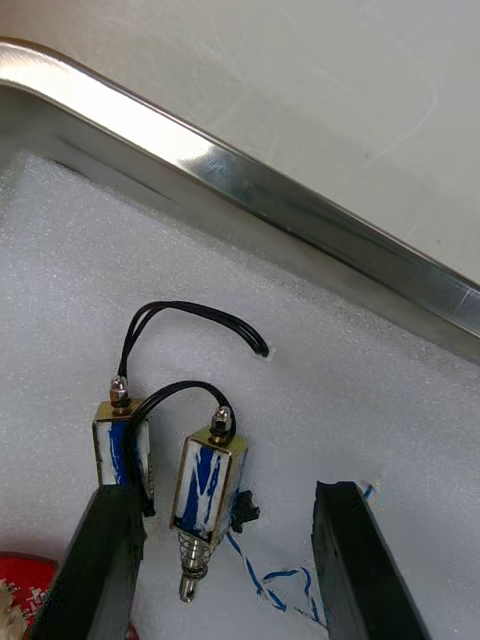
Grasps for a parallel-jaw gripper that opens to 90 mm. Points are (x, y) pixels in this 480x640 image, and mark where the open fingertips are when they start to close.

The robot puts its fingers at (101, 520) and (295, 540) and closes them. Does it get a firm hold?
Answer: Yes

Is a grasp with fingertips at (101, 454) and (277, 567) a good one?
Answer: No

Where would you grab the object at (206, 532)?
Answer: [[143, 529], [281, 500]]

